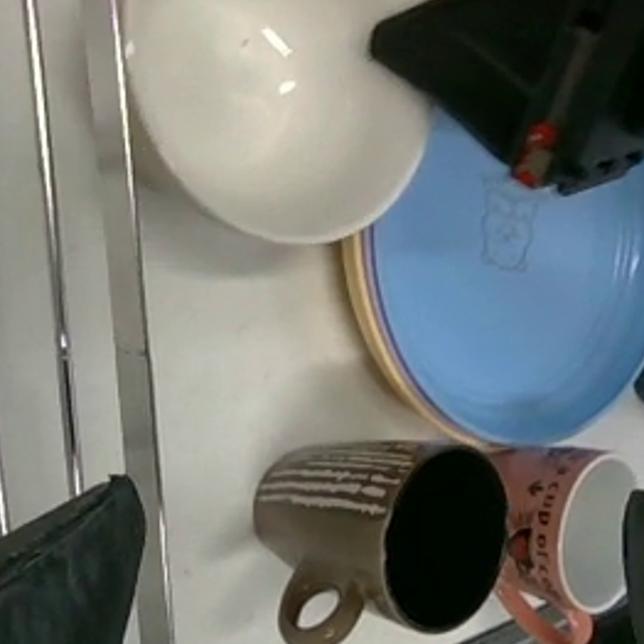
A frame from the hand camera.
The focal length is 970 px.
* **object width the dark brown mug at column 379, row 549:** 9 centimeters
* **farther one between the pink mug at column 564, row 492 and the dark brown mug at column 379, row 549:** the pink mug
